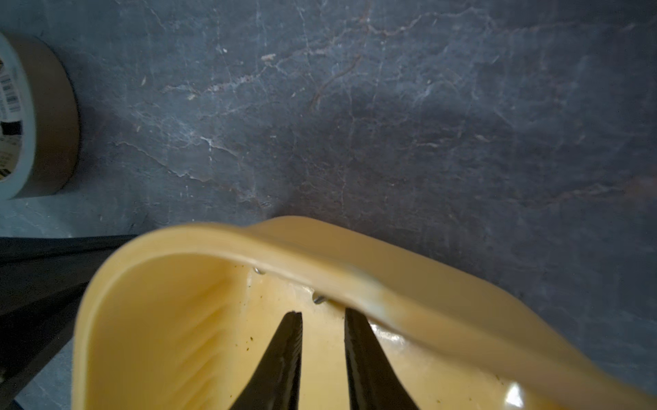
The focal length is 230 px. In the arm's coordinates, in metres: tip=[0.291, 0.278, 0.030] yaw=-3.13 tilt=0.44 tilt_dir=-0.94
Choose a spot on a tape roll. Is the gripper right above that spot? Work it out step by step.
Tape roll: pixel (53, 110)
Spot straight below the gripper: (336, 301)
Offset right in the image ≈ -0.177 m
Offset up in the image ≈ 0.094 m
Image right, in the arm's axes = (cos(yaw), sin(yaw)) = (cos(-3.13), sin(-3.13)) = (-1.000, -0.012)
Image up, in the arm's axes = (-sin(yaw), cos(yaw)) = (0.012, -1.000)
Move = offset right × image right + offset up × image up = -0.177 × (-1.000, -0.012) + 0.094 × (0.012, -1.000) = (0.178, -0.092) m
Goal = tip + move = (0.291, 0.278) + (0.178, -0.092) = (0.469, 0.186) m
Length of the move = √(0.178² + (-0.092)²) = 0.200 m
Lined up (within 0.02 m)? 0.200 ≥ 0.02, so no
